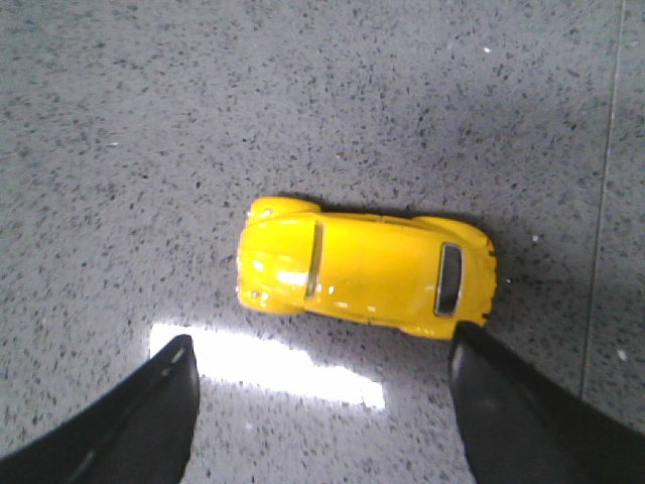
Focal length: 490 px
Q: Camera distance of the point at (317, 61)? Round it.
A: 22 cm.
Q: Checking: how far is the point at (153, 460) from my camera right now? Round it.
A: 9 cm.
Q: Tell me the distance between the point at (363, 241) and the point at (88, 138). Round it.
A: 14 cm.
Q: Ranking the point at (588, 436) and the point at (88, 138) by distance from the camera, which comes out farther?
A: The point at (88, 138).
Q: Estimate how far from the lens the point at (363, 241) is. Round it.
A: 18 cm.
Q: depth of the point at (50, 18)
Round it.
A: 24 cm.
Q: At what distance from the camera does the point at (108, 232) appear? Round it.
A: 23 cm.
